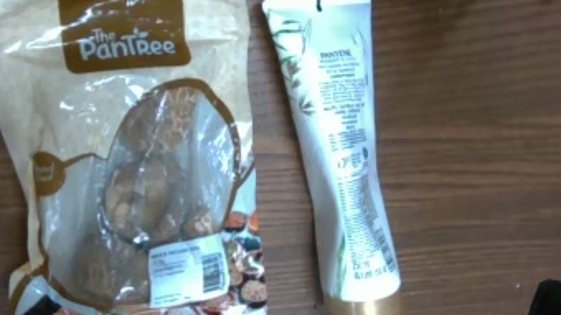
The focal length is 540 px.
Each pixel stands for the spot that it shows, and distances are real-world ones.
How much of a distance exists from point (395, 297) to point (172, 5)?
216mm

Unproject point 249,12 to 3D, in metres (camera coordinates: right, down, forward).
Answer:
(-0.020, -0.092, 0.334)

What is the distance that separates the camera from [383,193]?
37.2 centimetres

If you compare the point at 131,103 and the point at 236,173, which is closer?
the point at 131,103

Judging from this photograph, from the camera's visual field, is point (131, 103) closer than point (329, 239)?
Yes

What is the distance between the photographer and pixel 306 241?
362mm

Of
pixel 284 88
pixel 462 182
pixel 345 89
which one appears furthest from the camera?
pixel 462 182

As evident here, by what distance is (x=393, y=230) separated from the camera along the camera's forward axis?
14.85 inches

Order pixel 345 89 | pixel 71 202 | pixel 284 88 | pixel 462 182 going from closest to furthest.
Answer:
pixel 71 202 → pixel 345 89 → pixel 284 88 → pixel 462 182

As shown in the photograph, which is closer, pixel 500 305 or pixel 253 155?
pixel 253 155

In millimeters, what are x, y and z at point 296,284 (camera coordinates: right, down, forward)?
(10, 83, 362)

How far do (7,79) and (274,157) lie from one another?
0.17 meters

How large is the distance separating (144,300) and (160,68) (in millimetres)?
133

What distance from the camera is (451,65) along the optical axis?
37.8cm

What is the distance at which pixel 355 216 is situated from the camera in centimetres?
31.5

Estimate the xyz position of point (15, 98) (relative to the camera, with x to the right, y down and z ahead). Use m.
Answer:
(-0.140, -0.031, 0.270)

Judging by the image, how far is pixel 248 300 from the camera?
0.34m

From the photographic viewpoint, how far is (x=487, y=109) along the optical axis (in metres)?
0.39

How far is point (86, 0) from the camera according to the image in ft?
0.93

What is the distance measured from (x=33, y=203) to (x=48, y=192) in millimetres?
11

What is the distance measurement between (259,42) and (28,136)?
0.491 ft

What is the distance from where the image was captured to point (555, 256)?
0.42 m

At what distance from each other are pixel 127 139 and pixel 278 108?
0.10 meters
